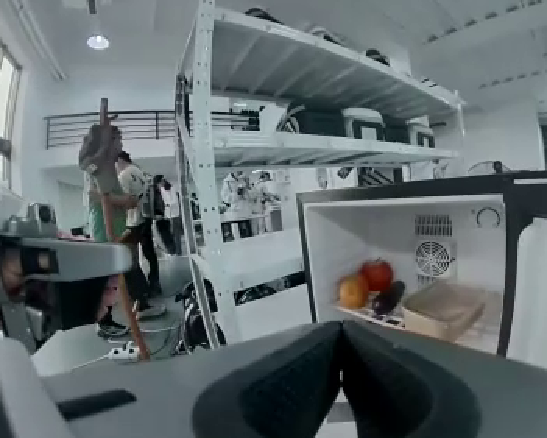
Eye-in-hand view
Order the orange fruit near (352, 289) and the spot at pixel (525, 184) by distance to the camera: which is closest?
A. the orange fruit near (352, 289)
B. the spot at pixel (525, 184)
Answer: B.
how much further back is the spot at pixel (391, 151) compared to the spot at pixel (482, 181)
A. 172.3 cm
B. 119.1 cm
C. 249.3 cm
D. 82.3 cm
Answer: D.
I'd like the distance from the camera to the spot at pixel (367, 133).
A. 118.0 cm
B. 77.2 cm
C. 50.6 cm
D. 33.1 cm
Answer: A.
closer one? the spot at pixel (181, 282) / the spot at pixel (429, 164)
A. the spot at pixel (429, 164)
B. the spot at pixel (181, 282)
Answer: A.
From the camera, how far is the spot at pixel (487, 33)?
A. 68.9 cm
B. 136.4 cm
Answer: B.
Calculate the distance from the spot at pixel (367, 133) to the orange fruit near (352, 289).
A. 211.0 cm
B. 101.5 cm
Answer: B.
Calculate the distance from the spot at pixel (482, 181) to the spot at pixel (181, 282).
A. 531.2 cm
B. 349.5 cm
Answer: B.
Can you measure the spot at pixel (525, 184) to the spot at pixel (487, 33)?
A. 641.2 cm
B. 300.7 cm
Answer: B.
